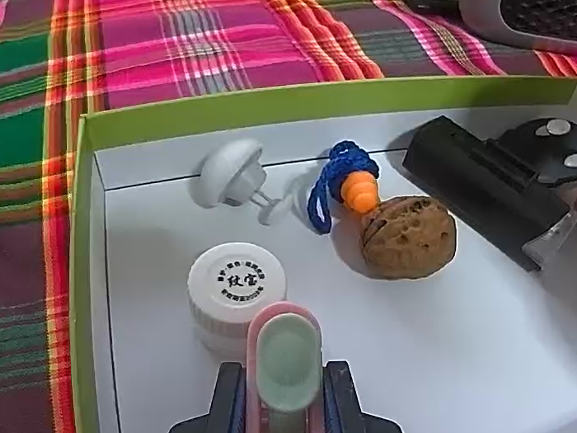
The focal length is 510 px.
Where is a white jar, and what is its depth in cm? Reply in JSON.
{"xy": [237, 287], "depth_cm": 13.3}
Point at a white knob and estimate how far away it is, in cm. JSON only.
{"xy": [232, 174], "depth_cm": 15.7}
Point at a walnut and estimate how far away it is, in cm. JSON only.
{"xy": [405, 236], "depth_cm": 14.4}
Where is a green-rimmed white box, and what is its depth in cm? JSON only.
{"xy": [82, 216], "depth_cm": 13.3}
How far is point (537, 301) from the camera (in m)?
0.16
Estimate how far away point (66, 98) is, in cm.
21.1
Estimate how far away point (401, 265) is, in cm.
14.7
